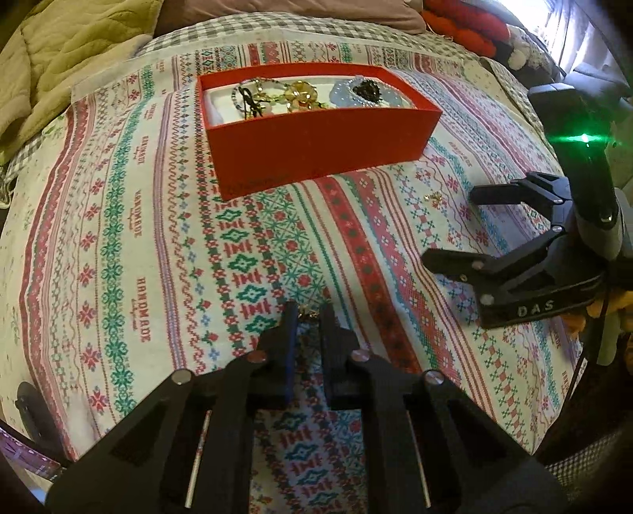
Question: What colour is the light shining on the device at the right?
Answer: Bright green

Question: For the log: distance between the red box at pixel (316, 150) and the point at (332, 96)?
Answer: 2.6 in

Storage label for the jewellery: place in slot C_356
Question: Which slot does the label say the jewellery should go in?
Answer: The label says the jewellery should go in slot C_356.

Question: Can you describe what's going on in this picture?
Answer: A dark gripper reaches in from the bottom of the view over a bed-like surface covered with a colourful patterned cloth, with a small shiny item near its tips. An open box holding jewellery-like pieces sits further back, and a second black gripper with a glowing light is on the right. Quilted fabric and other soft furnishings are visible in the background.

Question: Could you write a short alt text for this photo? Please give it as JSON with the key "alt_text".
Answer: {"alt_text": "Two black grippers over a patterned cloth, with an open red box of jewellery-like items behind them"}

